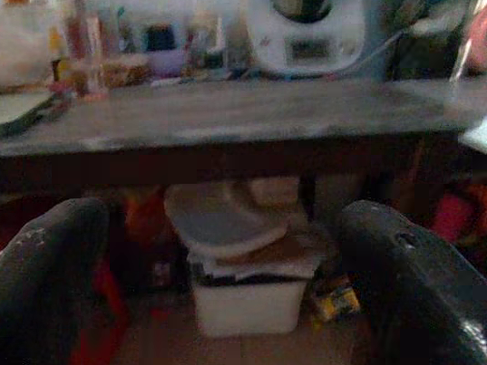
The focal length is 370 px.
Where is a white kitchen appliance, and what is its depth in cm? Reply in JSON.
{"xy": [290, 48], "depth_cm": 88.7}
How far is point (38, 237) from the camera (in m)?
0.072
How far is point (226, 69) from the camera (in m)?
0.965
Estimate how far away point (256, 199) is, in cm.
113.0
